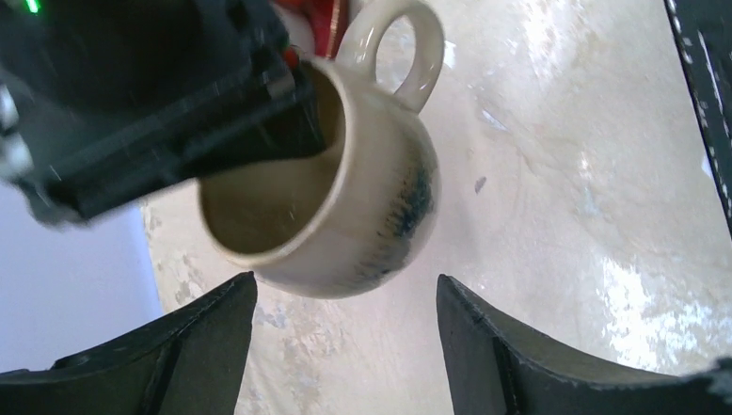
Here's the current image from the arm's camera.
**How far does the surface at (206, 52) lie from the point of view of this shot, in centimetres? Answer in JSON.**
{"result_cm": 12.7}

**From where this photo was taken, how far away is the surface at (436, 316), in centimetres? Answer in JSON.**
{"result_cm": 35.9}

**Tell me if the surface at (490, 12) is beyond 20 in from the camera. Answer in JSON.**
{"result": false}

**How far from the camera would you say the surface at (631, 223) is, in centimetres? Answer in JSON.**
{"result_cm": 26.6}

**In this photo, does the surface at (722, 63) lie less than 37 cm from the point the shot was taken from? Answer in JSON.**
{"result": true}

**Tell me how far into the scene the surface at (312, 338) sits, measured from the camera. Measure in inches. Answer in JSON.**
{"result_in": 17.8}

